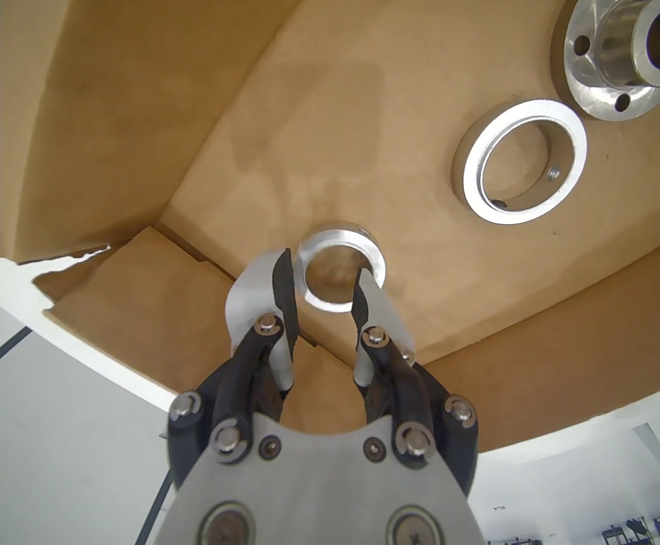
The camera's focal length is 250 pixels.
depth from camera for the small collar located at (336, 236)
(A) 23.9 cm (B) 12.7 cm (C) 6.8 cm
B
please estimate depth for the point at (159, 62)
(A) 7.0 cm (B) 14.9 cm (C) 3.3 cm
A
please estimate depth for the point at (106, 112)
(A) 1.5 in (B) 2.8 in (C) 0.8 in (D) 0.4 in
B
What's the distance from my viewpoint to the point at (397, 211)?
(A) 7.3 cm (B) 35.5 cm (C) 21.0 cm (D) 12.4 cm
D
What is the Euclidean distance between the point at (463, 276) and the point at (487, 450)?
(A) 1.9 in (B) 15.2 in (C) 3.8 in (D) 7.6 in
C
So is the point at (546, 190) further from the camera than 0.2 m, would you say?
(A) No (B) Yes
A
